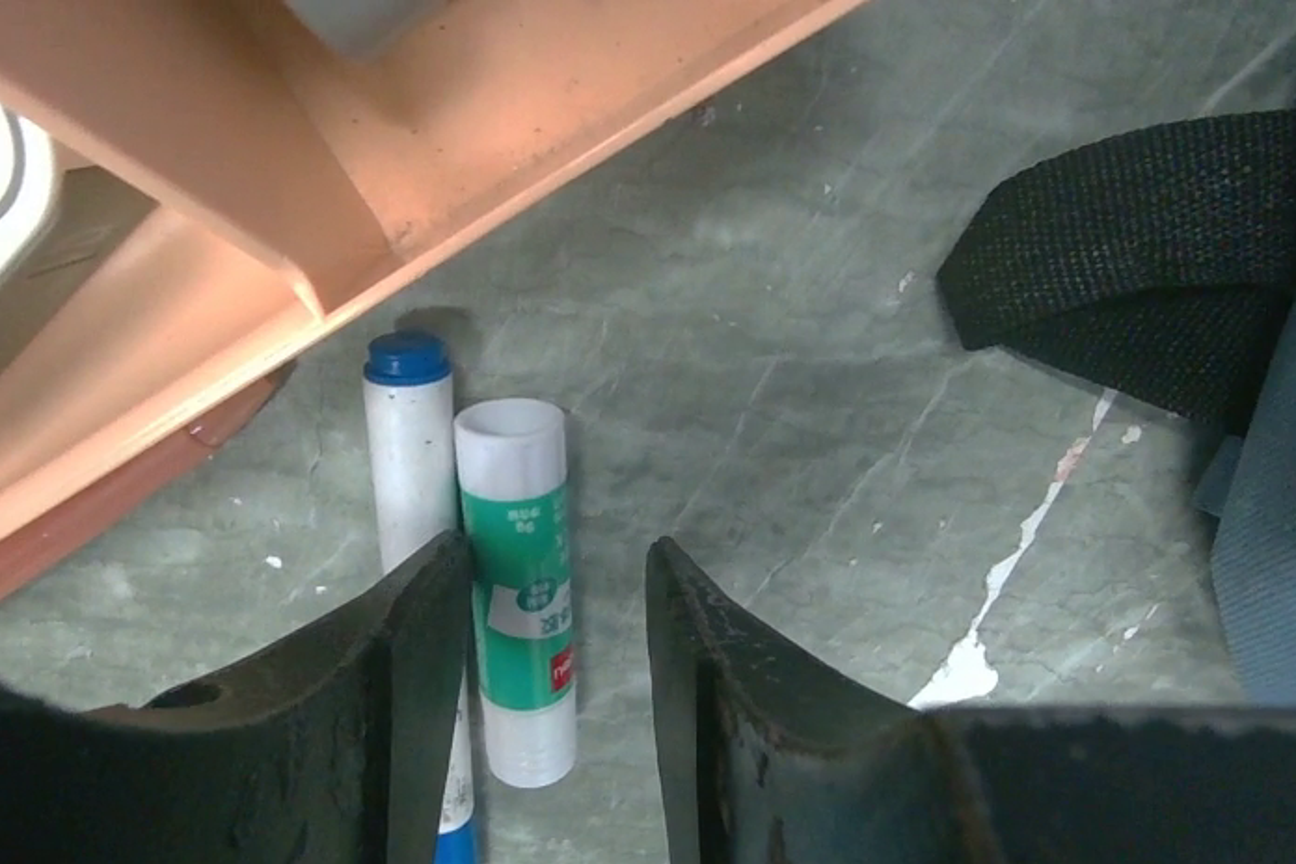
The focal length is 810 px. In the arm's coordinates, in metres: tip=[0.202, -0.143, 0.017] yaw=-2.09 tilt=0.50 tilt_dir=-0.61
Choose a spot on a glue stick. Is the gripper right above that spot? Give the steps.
Glue stick: at (520, 580)
Spot straight below the gripper: (556, 546)
Error right in the picture ≈ -0.006 m
Error up in the picture ≈ -0.005 m
Picture right, in the arm's axes = (cos(yaw), sin(yaw)) = (cos(-2.09), sin(-2.09)) = (-0.496, -0.868)
Picture up, in the arm's axes = (-sin(yaw), cos(yaw)) = (0.868, -0.496)
Move = error right × picture right + error up × picture up = -0.006 × (-0.496, -0.868) + (-0.005) × (0.868, -0.496) = (-0.001, 0.008) m
New position = tip + move = (0.202, -0.143) + (-0.001, 0.008) = (0.201, -0.135) m
Distance to move = √((-0.001)² + 0.008²) = 0.008 m
Lined up (within 0.02 m)? 0.008 < 0.02, so yes
